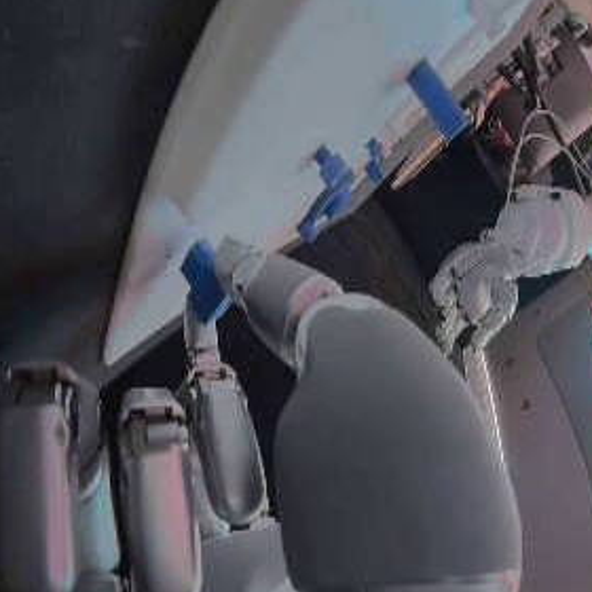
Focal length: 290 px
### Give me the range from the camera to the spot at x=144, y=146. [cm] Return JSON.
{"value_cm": 7.5}

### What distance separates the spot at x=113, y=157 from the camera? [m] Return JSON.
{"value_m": 0.067}

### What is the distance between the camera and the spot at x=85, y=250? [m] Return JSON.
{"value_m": 0.082}

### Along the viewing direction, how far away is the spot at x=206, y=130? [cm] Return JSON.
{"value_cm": 7.1}

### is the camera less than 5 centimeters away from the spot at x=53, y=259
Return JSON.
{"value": false}

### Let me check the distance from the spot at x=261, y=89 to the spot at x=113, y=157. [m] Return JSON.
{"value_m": 0.042}

